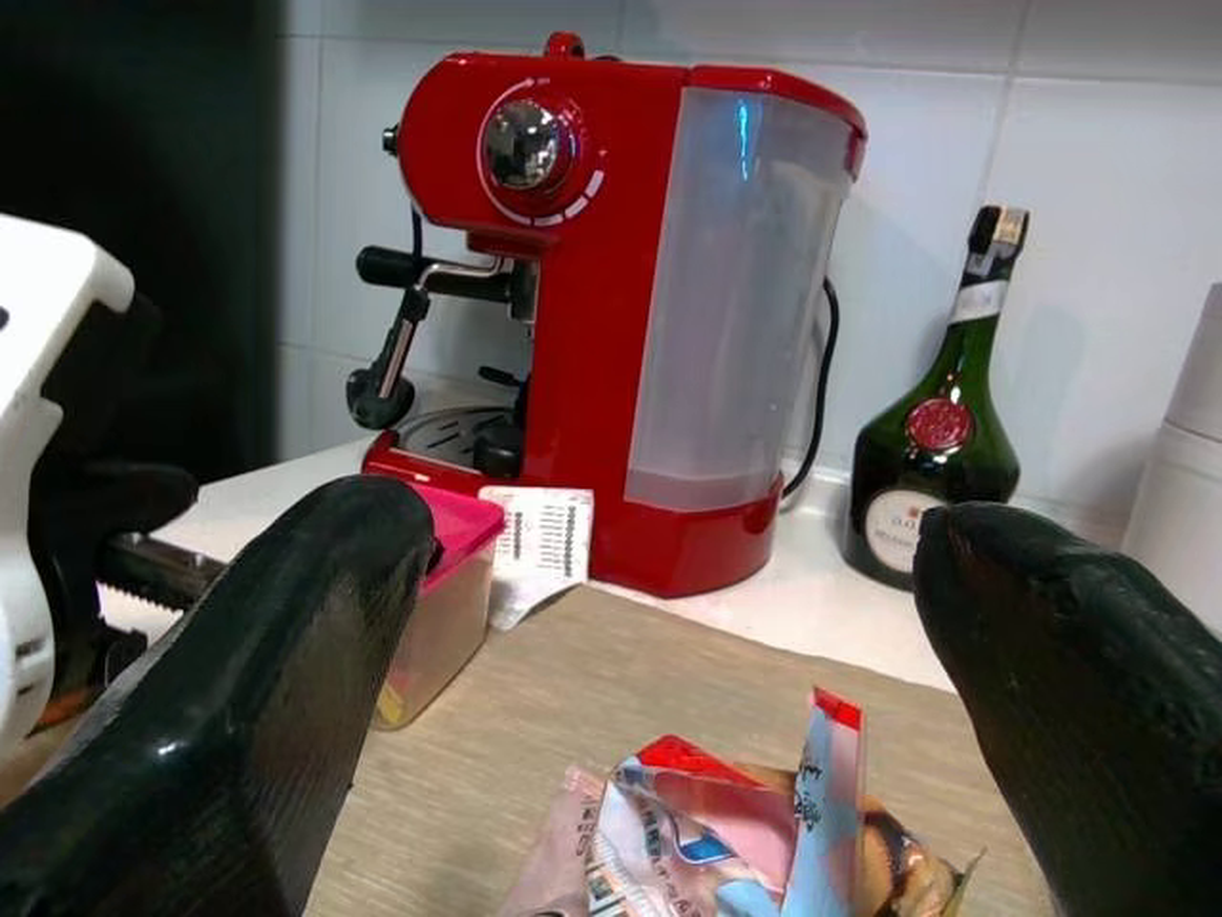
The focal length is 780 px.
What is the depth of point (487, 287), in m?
0.515
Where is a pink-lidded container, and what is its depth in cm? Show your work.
Position in the image: (447, 625)
Edges: (424, 707), (460, 496)
Size in the image = √((460 - 424)² + (707 - 496)²) = 214 px
Actual size ≈ 8.8 cm
Distance = focal length × actual size / size in the image = 780 × 8.8 / 214 = 32.1 cm
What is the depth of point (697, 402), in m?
0.416
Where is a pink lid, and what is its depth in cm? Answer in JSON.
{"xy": [468, 524], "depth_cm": 32.1}
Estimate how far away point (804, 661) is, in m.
0.384
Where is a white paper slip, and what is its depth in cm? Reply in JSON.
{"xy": [541, 558], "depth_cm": 43.5}
